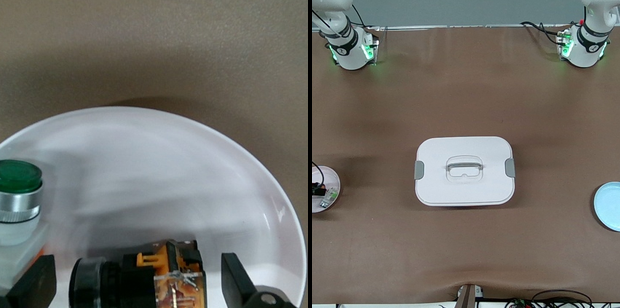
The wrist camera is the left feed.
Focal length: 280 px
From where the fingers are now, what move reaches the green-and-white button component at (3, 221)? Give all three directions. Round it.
Left 6 cm, up 3 cm and back 3 cm.
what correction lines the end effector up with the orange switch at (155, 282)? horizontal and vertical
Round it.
Right 1 cm and down 0 cm.
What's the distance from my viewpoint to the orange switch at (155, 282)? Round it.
14 cm.
